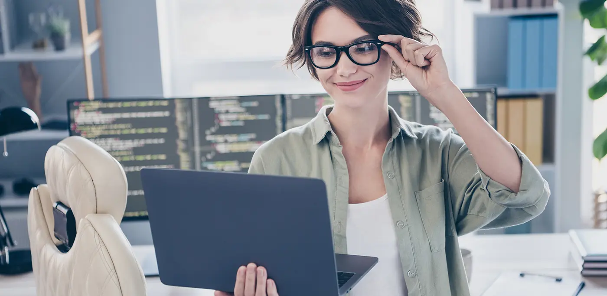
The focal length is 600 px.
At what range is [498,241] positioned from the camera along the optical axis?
1960 mm

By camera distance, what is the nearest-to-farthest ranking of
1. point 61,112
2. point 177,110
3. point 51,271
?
point 51,271, point 177,110, point 61,112

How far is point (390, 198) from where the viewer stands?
1.18 m

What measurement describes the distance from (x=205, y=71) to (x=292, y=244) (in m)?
2.64

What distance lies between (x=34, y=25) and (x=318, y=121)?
6.69 feet

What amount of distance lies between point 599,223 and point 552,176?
0.40m

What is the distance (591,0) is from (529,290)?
113cm

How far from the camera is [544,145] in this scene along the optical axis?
9.81 ft

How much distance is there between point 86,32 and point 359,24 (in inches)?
75.3

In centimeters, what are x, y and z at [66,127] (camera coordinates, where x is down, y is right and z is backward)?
(-10, -108, -276)

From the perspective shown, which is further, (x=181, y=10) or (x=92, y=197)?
(x=181, y=10)

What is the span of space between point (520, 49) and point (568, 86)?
1.98 feet

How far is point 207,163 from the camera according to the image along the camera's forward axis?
1.92 metres

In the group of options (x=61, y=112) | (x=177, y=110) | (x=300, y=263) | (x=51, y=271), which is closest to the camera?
(x=300, y=263)

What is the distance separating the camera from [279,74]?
343cm

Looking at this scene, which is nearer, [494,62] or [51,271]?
[51,271]

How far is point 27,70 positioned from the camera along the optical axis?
2.82 meters

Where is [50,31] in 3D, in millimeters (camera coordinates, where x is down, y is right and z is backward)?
(-522, -1137, -2713)

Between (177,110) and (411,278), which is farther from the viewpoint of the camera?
(177,110)

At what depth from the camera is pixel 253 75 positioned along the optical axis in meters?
3.43

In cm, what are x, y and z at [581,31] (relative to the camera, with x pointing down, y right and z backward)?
(-61, 145, -315)

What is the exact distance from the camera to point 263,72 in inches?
135

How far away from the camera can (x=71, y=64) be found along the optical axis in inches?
119
